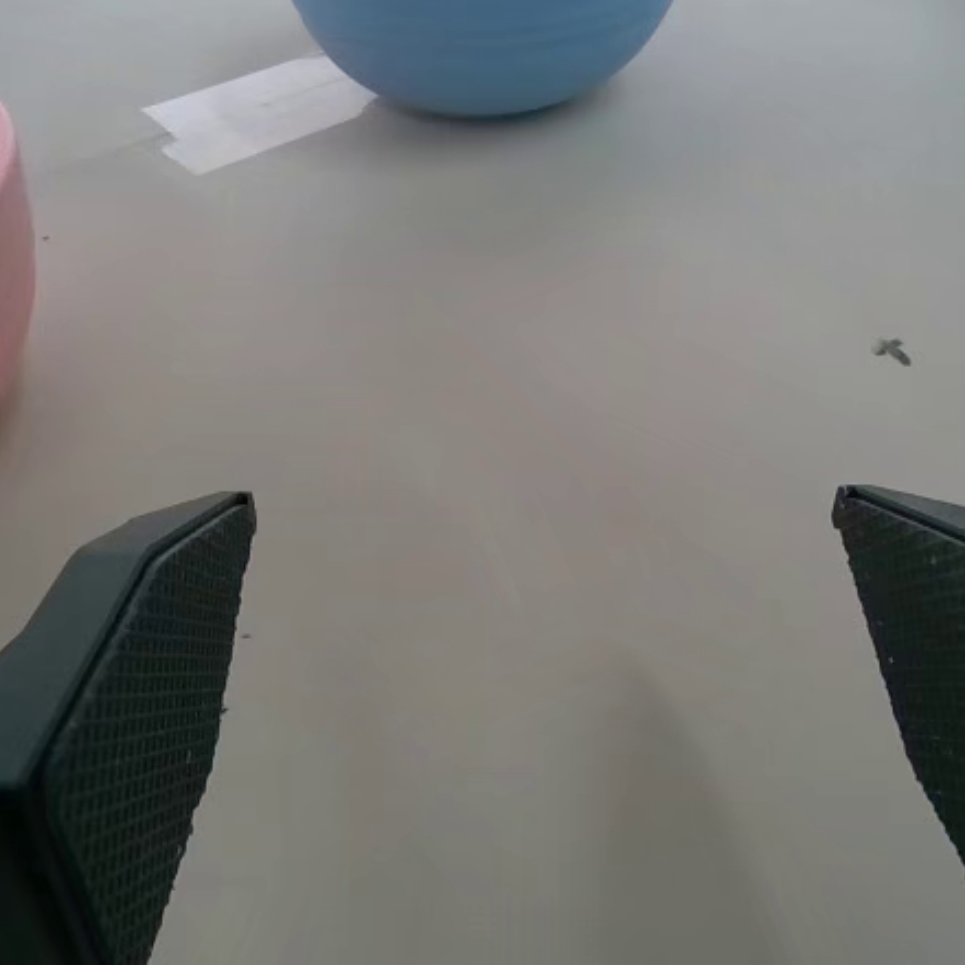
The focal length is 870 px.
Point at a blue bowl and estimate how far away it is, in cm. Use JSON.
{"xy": [479, 3], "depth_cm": 22.9}
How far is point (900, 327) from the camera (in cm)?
20.4
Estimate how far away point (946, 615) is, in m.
0.081
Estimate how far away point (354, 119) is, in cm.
31.1
